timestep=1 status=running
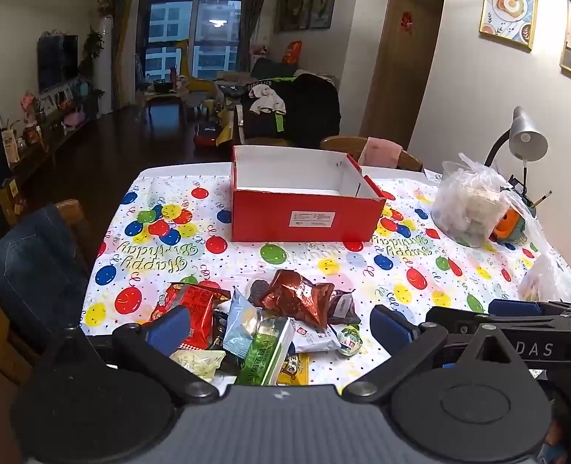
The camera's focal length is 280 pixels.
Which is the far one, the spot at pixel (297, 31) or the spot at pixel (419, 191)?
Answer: spot at pixel (297, 31)
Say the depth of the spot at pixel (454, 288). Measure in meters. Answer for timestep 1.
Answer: 0.47
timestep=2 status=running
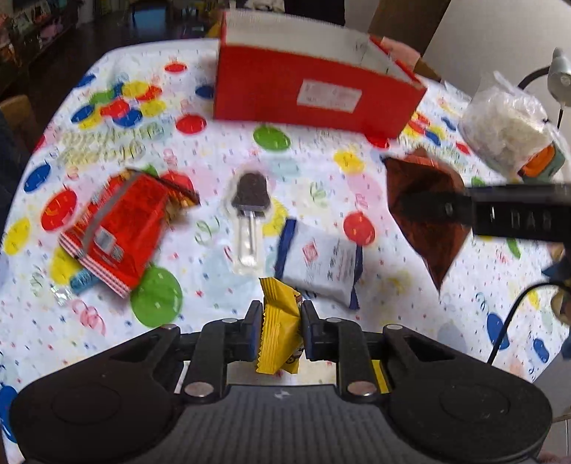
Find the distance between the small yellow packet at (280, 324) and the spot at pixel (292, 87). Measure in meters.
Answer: 0.27
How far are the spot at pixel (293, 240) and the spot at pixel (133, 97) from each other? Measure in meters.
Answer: 0.32
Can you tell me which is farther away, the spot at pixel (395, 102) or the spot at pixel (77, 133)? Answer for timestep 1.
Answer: spot at pixel (77, 133)
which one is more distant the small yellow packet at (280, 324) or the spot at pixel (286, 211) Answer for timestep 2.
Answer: spot at pixel (286, 211)
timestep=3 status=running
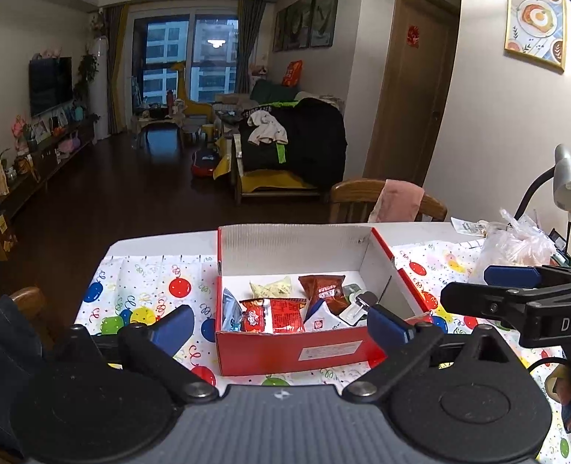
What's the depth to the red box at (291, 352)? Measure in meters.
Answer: 0.31
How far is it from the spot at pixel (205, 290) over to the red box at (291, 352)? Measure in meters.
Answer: 0.22
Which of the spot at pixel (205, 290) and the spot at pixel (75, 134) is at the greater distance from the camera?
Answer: spot at pixel (75, 134)
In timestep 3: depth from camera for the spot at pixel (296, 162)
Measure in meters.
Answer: 1.98
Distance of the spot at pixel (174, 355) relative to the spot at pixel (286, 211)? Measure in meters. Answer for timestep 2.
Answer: 0.21
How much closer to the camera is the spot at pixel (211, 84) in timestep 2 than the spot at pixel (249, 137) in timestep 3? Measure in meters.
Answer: 1.44
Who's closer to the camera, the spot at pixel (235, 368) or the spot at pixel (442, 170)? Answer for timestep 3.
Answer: spot at pixel (235, 368)
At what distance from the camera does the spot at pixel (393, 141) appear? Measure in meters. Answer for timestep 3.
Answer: 2.31
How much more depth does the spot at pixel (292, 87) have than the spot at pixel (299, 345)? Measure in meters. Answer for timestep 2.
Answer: 0.17
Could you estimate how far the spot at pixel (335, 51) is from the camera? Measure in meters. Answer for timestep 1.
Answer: 2.06
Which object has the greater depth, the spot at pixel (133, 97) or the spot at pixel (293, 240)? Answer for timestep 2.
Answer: spot at pixel (133, 97)
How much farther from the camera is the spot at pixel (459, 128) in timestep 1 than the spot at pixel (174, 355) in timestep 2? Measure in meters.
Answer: 0.99
